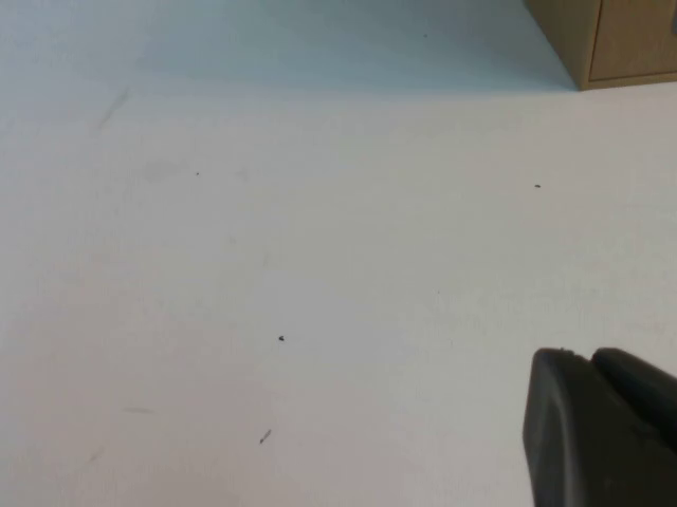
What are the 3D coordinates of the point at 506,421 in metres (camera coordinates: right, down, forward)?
(0.066, 0.061, 0.244)

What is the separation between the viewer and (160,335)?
298mm

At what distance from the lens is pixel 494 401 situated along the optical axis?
25.1cm

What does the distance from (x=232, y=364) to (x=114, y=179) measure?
0.600 ft

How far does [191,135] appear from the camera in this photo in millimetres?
433

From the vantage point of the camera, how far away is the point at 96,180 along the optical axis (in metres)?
0.405

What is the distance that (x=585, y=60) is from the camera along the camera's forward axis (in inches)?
15.84

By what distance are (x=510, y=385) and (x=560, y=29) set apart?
11.74 inches

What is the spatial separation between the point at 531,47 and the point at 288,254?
27.4cm

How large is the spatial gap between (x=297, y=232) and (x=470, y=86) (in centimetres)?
18.5

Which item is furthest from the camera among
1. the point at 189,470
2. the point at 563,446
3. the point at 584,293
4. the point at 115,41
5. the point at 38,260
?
the point at 115,41

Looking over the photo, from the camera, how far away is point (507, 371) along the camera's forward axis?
261 millimetres

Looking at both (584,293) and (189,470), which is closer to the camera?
(189,470)

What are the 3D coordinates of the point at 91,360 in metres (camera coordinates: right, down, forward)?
(-0.108, 0.045, 0.291)

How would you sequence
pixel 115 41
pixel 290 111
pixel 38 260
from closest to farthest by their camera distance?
pixel 38 260 < pixel 290 111 < pixel 115 41

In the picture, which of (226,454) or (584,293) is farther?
(584,293)

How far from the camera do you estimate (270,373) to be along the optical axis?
0.898 ft

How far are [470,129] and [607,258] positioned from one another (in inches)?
5.27

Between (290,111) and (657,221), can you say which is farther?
(290,111)

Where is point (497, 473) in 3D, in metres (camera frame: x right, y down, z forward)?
(0.059, 0.075, 0.229)

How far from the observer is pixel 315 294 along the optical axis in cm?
30.6

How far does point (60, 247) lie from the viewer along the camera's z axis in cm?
35.6

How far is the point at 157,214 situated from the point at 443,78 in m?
0.225
